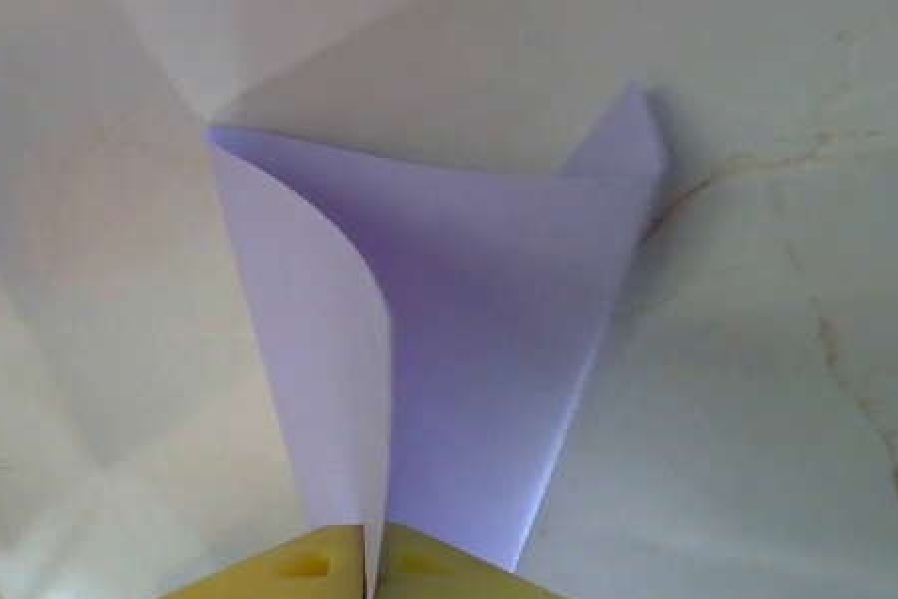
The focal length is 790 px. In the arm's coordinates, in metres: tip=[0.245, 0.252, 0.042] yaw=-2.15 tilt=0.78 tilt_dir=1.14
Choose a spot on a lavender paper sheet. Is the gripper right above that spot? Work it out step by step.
Lavender paper sheet: pixel (432, 304)
Going straight down, the gripper lands at: (505, 447)
Gap right in the image ≈ -0.014 m
Gap up in the image ≈ 0.018 m
Image right, in the arm's axes = (cos(yaw), sin(yaw)) = (cos(-2.15), sin(-2.15)) = (-0.547, -0.837)
Image up, in the arm's axes = (-sin(yaw), cos(yaw)) = (0.837, -0.547)
Move = gap right · image right + gap up · image up = -0.014 · (-0.547, -0.837) + 0.018 · (0.837, -0.547) = (0.023, 0.002) m
Target = tip + move = (0.245, 0.252) + (0.023, 0.002) = (0.268, 0.254) m
Length of the move = √(0.023² + 0.002²) = 0.023 m
Lined up (within 0.02 m)? 0.023 ≥ 0.02, so no
